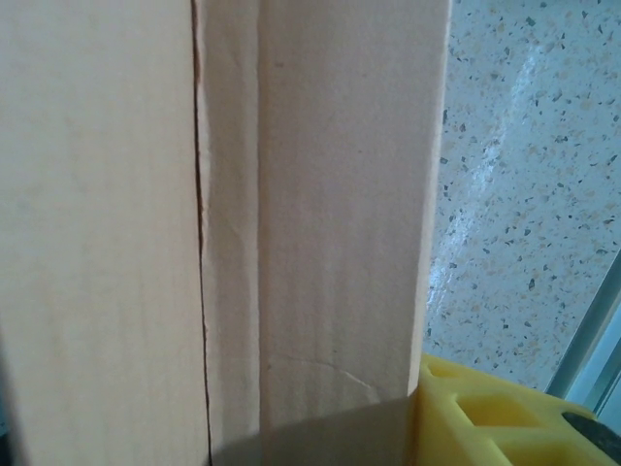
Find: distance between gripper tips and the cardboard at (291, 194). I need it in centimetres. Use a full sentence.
Measured at the fingertips, my distance to the cardboard at (291, 194) is 5.2 cm.
